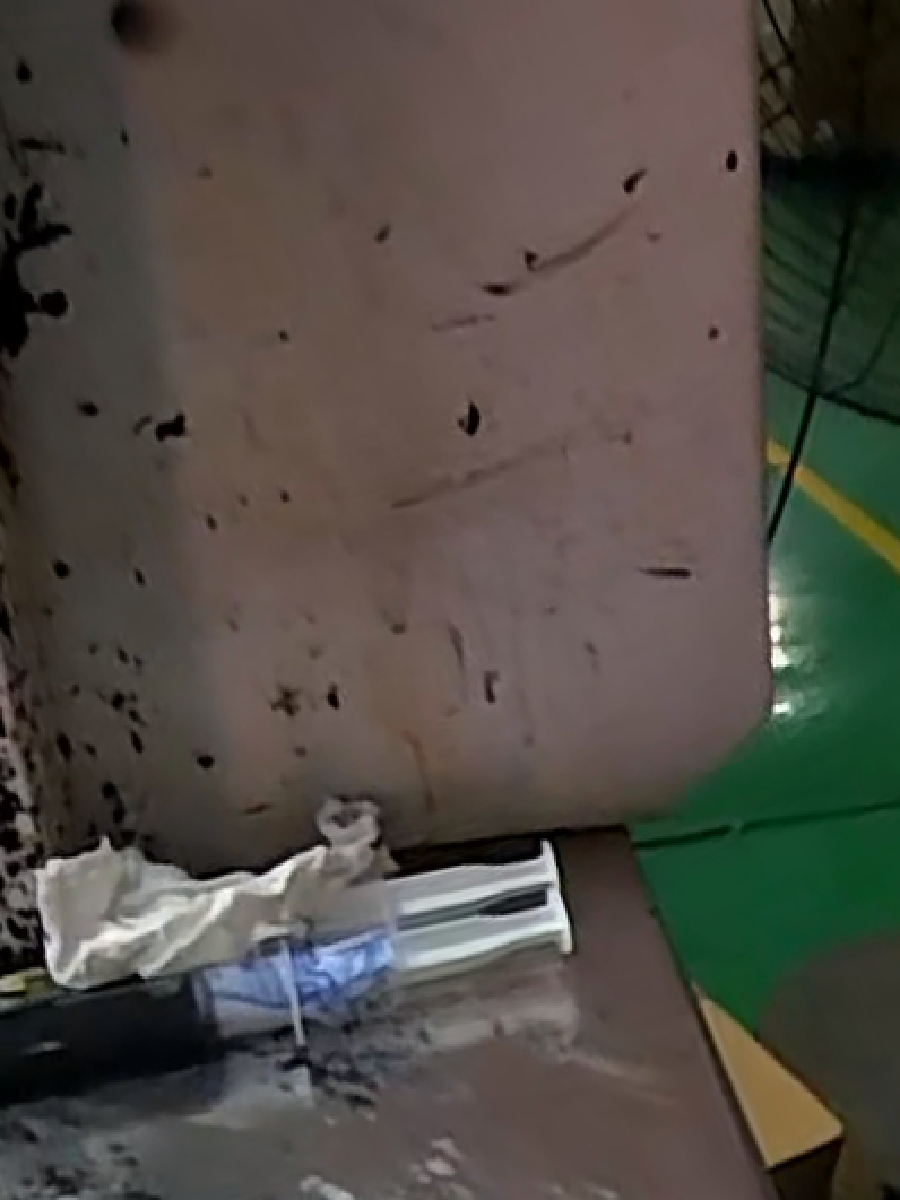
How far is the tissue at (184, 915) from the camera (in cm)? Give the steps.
Edge pixels: (42, 924), (392, 860)
Real span ~ 8.8 cm
Apparent span = sqrt((392 - 42)**2 + (924 - 860)**2) = 356 px
Focal length ~ 1600 px
Distance = focal length * real span / apparent span = 1600 * 8.8 / 356 = 39.6 cm
